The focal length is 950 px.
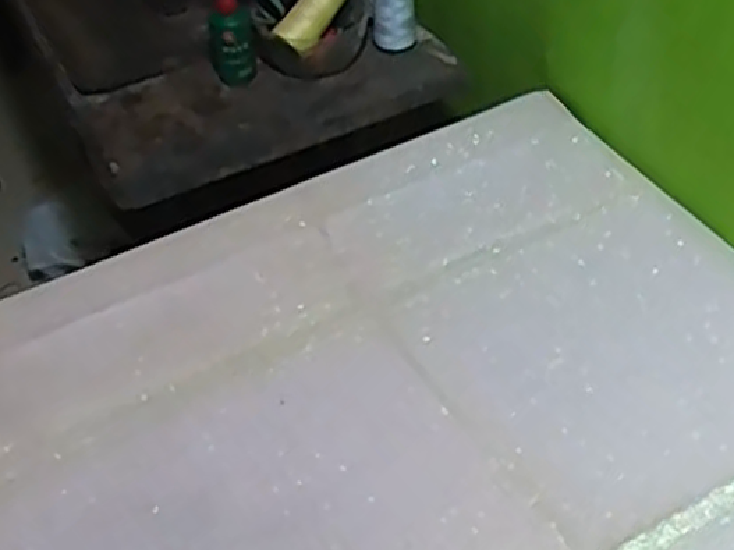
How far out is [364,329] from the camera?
0.765 m

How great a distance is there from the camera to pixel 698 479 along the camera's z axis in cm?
64.7

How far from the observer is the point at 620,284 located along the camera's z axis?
30.33 inches

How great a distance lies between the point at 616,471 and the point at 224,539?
0.268 meters

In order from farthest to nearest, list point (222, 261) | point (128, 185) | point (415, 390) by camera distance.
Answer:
point (128, 185) → point (222, 261) → point (415, 390)

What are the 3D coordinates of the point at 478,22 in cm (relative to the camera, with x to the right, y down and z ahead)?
(12.3, -27.8, 104.0)

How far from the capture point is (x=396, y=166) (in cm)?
87.6

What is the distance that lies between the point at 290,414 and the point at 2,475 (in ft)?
0.685

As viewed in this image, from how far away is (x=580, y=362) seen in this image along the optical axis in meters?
0.724

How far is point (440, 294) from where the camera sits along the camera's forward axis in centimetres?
78.2

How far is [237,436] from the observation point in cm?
69.6

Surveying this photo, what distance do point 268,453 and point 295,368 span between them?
80 millimetres

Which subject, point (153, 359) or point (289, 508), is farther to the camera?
point (153, 359)

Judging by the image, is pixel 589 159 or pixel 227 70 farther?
pixel 227 70

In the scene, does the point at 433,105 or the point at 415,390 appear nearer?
the point at 415,390

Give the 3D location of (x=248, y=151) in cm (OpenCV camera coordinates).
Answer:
(-12.0, -12.5, 95.9)

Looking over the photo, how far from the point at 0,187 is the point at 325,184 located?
1587mm

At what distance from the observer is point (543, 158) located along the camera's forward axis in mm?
871

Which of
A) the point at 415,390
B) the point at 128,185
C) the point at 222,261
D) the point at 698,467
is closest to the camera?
the point at 698,467

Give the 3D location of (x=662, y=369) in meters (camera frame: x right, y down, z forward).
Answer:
(0.221, 0.071, 0.715)

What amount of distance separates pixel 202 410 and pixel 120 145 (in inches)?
14.95

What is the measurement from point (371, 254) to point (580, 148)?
0.226 m

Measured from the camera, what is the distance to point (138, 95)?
1013 millimetres
